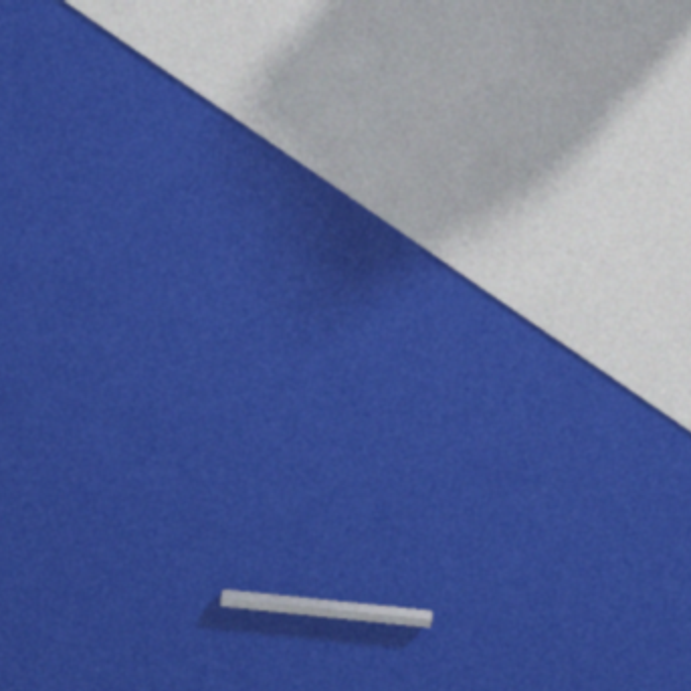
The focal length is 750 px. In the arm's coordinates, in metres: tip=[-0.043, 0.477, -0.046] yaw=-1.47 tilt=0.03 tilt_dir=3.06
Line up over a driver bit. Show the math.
Driver bit: at (326, 609)
Where the gripper would land: (324, 613)
Offset right in the picture ≈ 0.001 m
Offset up in the picture ≈ 0.001 m
Picture right, in the arm's axes = (cos(yaw), sin(yaw)) = (cos(-1.47), sin(-1.47)) = (0.101, -0.995)
Picture up, in the arm's axes = (-sin(yaw), cos(yaw)) = (0.995, 0.101)
Move = offset right · picture right + offset up · picture up = 0.001 · (0.101, -0.995) + 0.001 · (0.995, 0.101) = (0.001, -0.001) m
Goal = tip + move = (-0.043, 0.477) + (0.001, -0.001) = (-0.042, 0.476) m
Length of the move = √(0.001² + (-0.001)²) = 0.001 m
Lined up already (within 0.02 m)? 0.001 < 0.02, so yes
